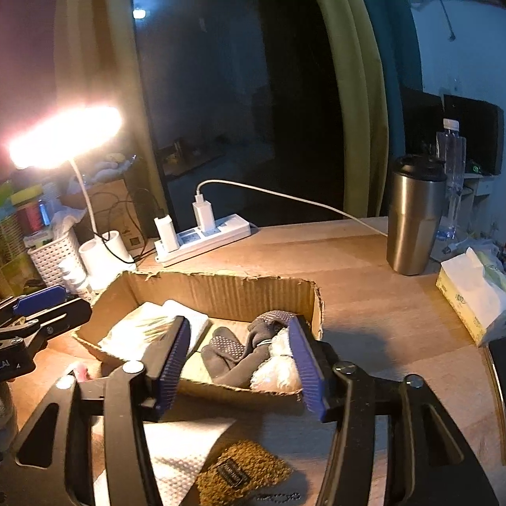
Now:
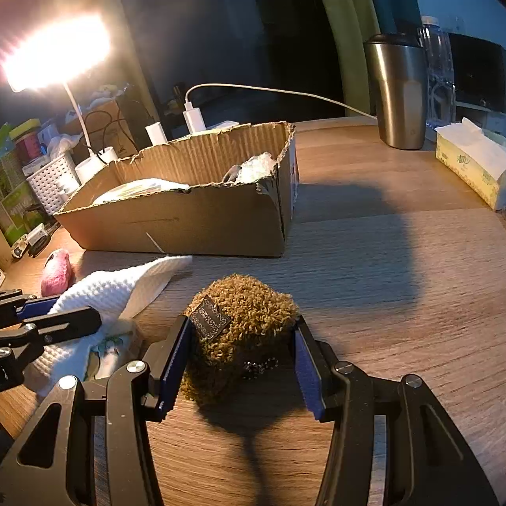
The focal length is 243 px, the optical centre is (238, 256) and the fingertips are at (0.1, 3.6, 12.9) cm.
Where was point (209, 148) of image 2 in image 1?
[232, 289]
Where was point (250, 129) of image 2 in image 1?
[276, 281]
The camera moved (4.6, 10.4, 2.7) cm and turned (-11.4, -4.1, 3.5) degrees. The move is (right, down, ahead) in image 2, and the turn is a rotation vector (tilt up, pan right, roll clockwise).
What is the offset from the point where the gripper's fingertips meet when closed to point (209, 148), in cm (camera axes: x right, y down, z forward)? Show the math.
In image 1: (232, 289)
Lens distortion: too large to triangulate
Estimated depth: about 25.2 cm
Right of the camera: about -3.3 cm
Down from the camera: about -12.2 cm
Offset = (right, down, depth) - fingertips = (-3.3, -12.2, 25.2) - (0.1, 3.6, 12.9) = (-3.4, -15.8, 12.3) cm
Would closing now pinch that exact spot? no
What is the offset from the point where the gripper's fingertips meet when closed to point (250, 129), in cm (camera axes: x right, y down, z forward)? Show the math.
In image 1: (276, 281)
Lens distortion: too large to triangulate
Estimated depth: about 22.5 cm
Right of the camera: about 1.2 cm
Down from the camera: about -13.0 cm
Offset = (right, down, depth) - fingertips = (1.2, -13.0, 22.5) - (0.1, 3.6, 12.9) = (1.1, -16.6, 9.6) cm
Would closing now pinch that exact spot? no
